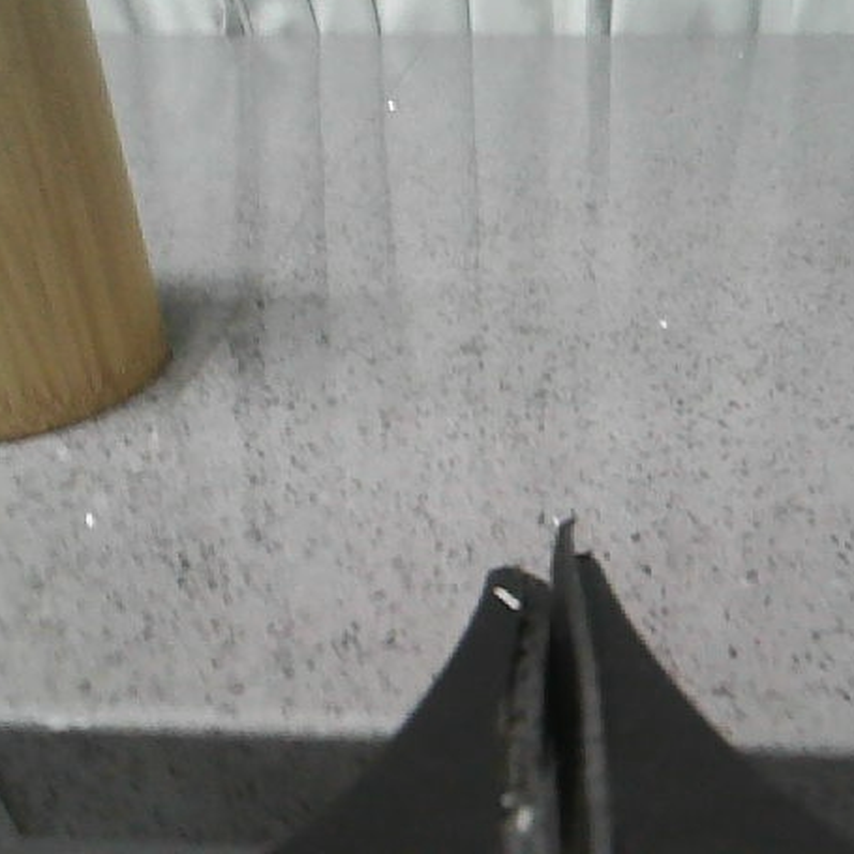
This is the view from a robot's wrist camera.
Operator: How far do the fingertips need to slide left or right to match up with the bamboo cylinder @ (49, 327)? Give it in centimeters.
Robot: 13.2cm left, roughly.
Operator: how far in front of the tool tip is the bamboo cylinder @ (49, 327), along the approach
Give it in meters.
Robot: Estimated 0.140m.
